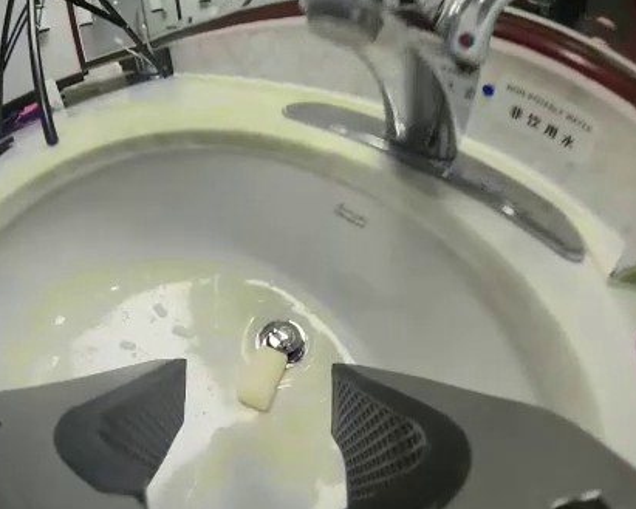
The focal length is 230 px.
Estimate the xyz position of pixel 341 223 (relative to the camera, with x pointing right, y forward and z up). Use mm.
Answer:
(17, 174, 23)

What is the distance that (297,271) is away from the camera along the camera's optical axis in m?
0.22

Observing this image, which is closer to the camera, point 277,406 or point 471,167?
point 471,167

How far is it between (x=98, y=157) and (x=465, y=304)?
30.1 cm

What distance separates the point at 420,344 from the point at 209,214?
0.667ft

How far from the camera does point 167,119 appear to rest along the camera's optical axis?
0.19 meters

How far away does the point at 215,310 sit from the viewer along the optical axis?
21.1 centimetres

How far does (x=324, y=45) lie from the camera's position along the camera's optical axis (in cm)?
24.2

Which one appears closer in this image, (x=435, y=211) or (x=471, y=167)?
(x=435, y=211)

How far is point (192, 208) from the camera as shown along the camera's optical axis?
0.19 m

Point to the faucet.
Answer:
[429,47]

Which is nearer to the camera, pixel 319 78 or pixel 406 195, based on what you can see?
pixel 406 195

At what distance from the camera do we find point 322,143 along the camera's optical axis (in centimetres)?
15.9

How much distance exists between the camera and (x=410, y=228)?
137mm

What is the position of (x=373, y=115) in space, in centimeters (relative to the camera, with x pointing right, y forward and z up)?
(5.9, 21.1, 13.4)

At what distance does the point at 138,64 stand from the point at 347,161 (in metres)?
0.88

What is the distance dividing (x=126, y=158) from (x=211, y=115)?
9.8 cm

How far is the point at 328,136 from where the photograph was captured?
0.17 m
